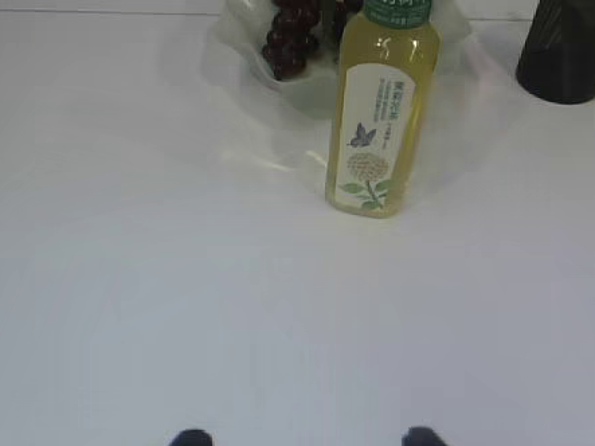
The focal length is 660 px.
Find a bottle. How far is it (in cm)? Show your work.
Pixel: (390, 46)
Edges: (338, 97), (423, 112)
Apparent span = √((423 − 338)² + (112 − 97)²) = 86 px
Actual span ≈ 5.6 cm
Depth = focal length × actual span / apparent span = 660 × 5.6 / 86 = 43.0 cm
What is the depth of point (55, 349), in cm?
42.6
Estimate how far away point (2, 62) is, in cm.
62.2
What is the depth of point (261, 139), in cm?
56.5
